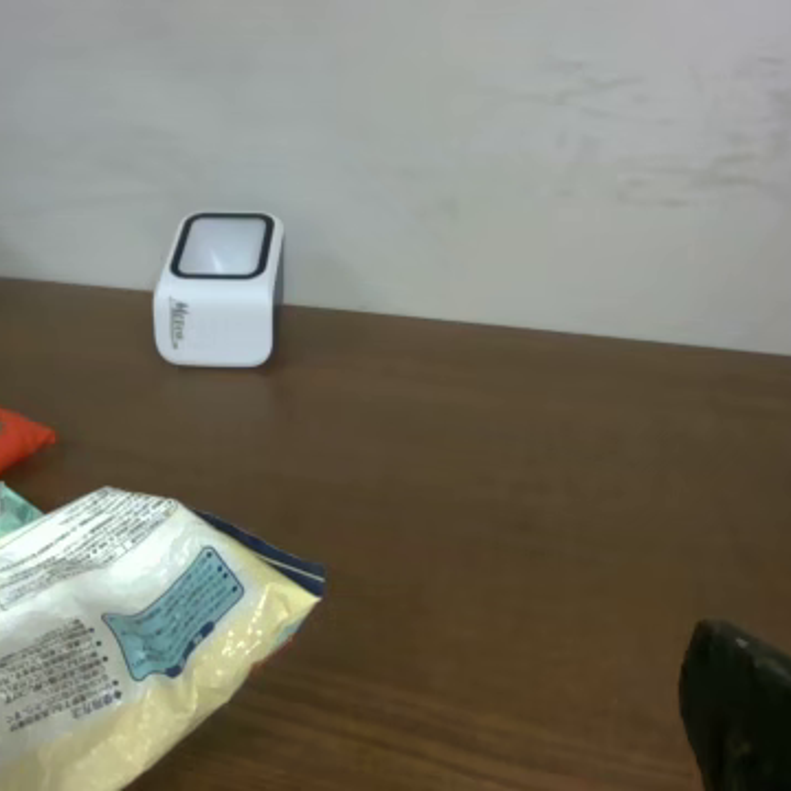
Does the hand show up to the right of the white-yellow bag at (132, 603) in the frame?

Yes

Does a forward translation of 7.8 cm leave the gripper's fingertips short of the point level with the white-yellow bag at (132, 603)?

Yes

